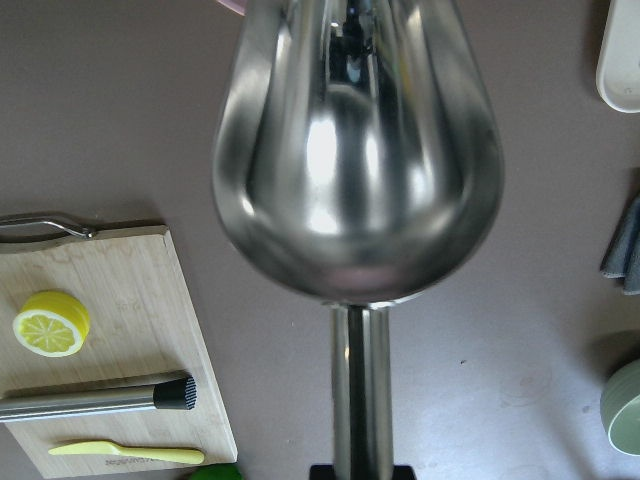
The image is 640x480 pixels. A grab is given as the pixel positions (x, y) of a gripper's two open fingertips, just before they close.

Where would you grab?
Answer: [[11, 301], [98, 339]]

